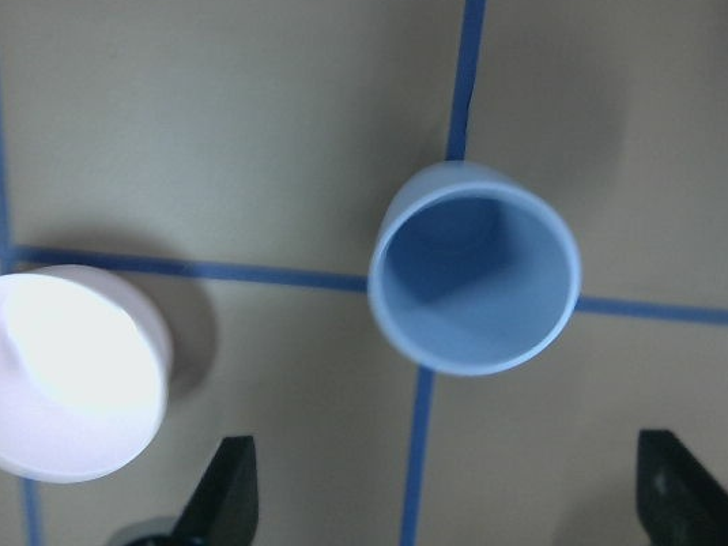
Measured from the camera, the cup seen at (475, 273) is 32.4 centimetres away.
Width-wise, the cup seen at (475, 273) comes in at 8.0 centimetres.
